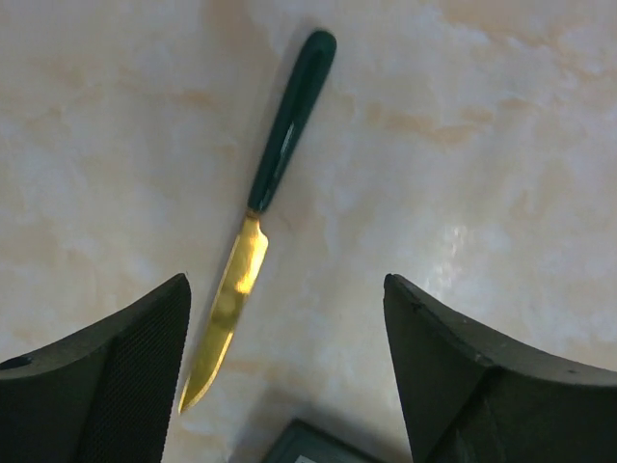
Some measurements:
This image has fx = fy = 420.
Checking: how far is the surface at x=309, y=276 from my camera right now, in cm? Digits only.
20.6
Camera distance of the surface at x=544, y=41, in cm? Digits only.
18.7
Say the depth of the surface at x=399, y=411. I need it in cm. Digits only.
22.9
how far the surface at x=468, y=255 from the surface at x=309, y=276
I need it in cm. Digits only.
7.9
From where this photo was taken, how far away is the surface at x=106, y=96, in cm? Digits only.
17.9
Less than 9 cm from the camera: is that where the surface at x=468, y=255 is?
no
